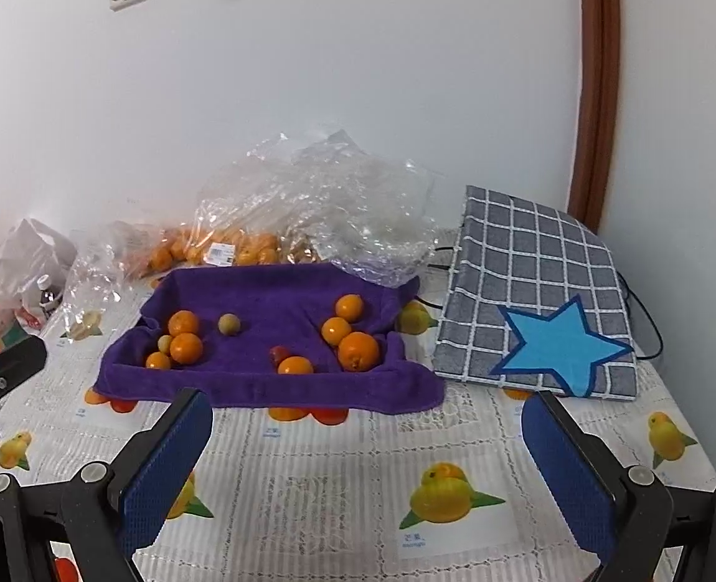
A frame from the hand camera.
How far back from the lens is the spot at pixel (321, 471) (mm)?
Looks like 314 mm.
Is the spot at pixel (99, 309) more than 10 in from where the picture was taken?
yes
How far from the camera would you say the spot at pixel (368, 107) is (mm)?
Close to 580 mm.
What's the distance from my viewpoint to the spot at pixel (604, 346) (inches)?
I'd estimate 14.5 in.
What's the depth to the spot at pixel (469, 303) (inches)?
The camera is 17.9 in from the spot at pixel (469, 303).
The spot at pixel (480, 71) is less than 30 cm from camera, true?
no
